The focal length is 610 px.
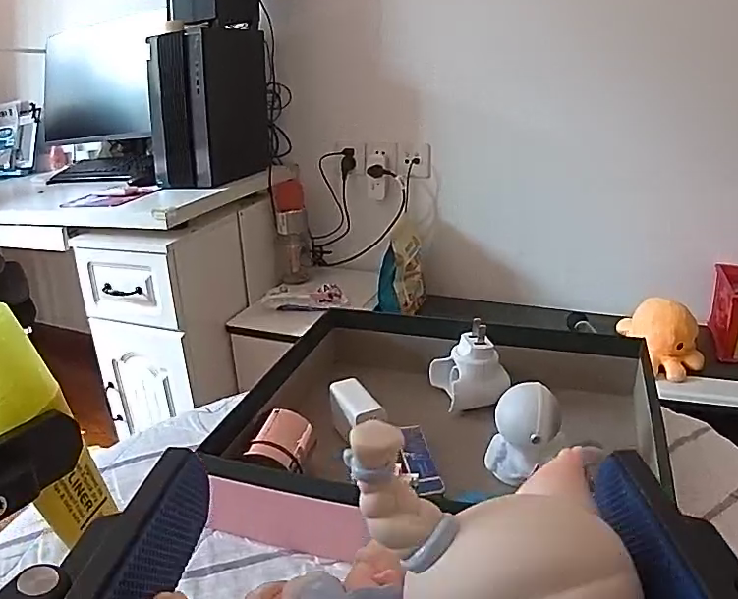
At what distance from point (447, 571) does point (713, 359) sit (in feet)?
4.315

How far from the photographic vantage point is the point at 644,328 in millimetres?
1141

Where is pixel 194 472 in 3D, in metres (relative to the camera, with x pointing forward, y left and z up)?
(0.101, 0.031, -0.030)

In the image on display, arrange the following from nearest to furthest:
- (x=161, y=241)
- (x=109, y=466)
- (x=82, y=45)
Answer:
(x=109, y=466), (x=161, y=241), (x=82, y=45)

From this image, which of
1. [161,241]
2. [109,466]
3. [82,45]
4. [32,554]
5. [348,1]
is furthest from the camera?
[82,45]

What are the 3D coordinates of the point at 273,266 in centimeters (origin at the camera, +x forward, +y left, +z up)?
(154.0, 24.4, 8.4)

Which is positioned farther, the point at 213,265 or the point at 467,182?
the point at 467,182

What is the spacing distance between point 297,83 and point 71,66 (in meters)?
0.732

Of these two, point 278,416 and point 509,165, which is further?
point 509,165

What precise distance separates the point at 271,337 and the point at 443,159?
599 mm

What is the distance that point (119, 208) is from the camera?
122.2cm

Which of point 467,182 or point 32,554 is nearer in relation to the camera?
point 32,554

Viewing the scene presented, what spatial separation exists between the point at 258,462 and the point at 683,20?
1.326 meters

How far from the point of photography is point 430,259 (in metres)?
1.562

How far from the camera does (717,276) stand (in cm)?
127.2

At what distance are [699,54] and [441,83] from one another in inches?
24.65

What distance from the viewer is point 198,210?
4.055 feet

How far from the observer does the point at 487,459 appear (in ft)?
1.309

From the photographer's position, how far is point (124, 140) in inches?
63.35

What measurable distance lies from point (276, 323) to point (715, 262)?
1.056m

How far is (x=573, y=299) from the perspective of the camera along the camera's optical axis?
145.7 centimetres

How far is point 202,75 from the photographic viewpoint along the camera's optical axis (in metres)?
1.240

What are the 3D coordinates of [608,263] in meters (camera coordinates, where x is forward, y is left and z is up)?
(1.394, -0.582, 0.088)
